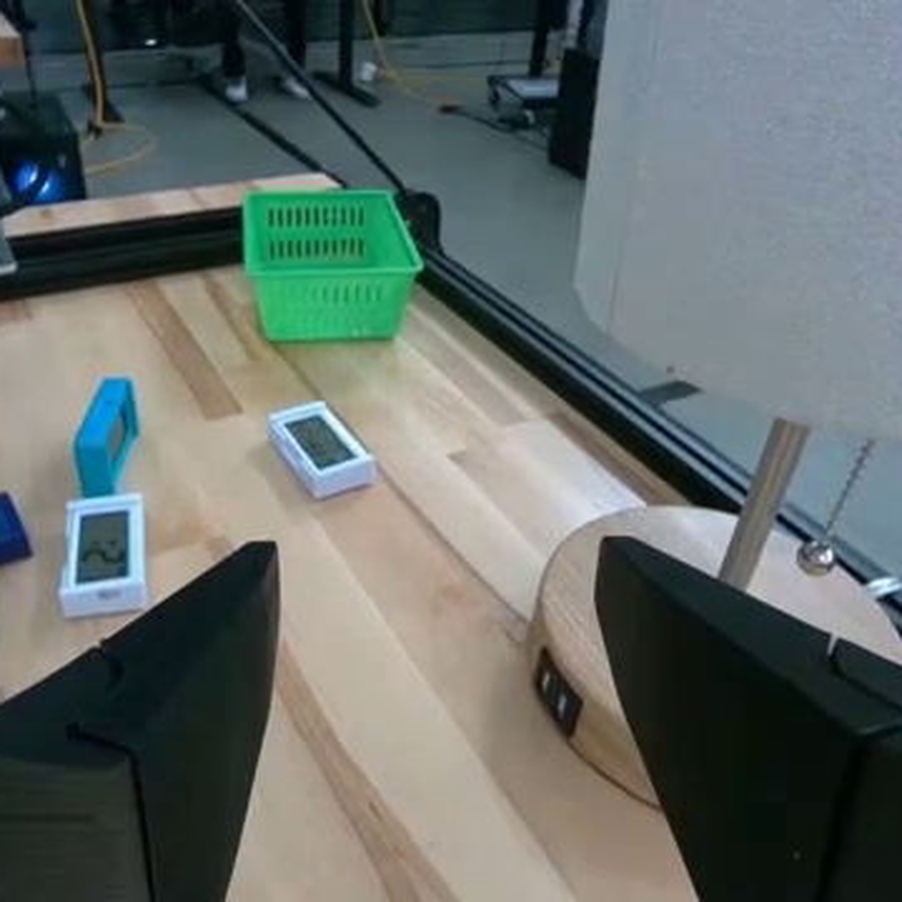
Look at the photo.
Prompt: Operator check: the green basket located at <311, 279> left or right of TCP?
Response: left

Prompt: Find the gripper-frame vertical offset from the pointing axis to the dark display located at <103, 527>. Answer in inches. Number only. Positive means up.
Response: -4.4

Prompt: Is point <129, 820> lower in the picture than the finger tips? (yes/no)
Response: Yes.

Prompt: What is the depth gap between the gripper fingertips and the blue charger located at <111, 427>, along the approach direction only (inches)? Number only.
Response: 11.6

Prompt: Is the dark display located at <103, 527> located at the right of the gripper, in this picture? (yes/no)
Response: No.

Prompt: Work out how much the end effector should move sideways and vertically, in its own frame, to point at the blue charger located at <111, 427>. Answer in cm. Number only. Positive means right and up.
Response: [-14.8, -8.0]

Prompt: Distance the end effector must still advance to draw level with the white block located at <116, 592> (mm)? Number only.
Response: 206

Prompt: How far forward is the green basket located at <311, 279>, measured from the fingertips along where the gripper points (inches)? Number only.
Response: 17.0

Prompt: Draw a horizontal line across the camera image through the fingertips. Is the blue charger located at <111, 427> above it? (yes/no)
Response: Yes.

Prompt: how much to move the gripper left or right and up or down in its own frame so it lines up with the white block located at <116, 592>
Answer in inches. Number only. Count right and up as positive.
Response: [-4.9, -4.9]

